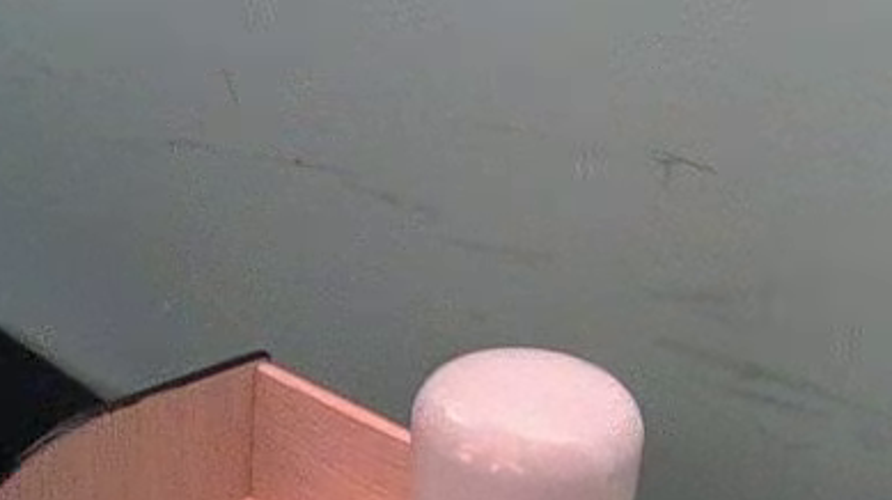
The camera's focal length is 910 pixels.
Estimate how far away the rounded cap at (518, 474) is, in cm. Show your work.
Actual span ≈ 3.1 cm
Edges: (413, 474), (636, 474)
Span in the image = 636 − 413 = 223 px
Depth = focal length × actual span ÷ span in the image = 910 × 3.1 ÷ 223 = 12.7 cm
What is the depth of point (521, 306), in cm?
34.1
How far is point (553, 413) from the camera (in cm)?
12.3
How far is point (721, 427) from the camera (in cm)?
30.2
